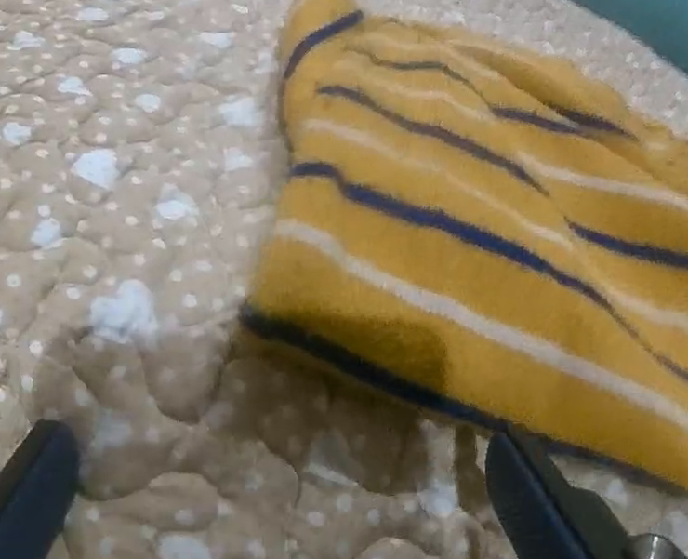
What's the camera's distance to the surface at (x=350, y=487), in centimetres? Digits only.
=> 12
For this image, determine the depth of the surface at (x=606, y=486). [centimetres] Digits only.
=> 14
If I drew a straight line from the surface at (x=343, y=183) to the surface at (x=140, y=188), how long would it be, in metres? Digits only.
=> 0.06
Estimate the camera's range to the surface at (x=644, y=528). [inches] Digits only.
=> 5
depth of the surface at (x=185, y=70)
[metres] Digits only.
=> 0.19
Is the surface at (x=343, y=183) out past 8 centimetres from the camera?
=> Yes
